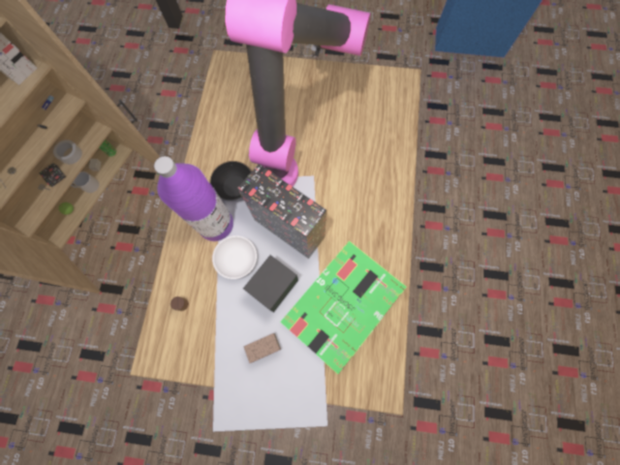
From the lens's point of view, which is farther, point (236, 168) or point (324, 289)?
point (236, 168)

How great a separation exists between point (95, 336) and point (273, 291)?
1337 mm

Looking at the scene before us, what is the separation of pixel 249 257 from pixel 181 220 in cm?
19.8

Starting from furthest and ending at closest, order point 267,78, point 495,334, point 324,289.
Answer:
1. point 495,334
2. point 324,289
3. point 267,78

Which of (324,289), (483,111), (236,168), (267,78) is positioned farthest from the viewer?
(483,111)

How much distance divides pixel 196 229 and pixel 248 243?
0.126 m

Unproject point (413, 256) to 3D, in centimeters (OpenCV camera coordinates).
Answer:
(50.1, 11.5, 173.1)

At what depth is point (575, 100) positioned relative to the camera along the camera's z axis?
1966 millimetres

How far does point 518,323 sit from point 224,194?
1.479 meters

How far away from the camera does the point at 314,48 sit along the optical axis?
864 mm

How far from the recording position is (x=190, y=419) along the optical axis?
60.67 inches

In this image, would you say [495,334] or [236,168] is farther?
[495,334]

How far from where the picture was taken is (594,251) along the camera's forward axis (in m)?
1.722

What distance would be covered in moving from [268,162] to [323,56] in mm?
1586

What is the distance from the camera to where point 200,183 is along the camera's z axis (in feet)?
2.098

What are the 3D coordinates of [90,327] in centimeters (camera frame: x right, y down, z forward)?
(-102.3, 44.5, 166.0)

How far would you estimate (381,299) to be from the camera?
31.54 inches

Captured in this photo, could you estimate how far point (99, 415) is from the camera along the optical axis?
1553 millimetres

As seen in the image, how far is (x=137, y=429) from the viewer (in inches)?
60.39

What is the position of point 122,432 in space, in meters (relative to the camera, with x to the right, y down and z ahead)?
(-0.806, 0.860, 1.532)

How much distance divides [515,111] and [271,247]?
5.847 feet

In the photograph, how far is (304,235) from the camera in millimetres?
663

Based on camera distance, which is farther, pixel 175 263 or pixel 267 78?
pixel 175 263
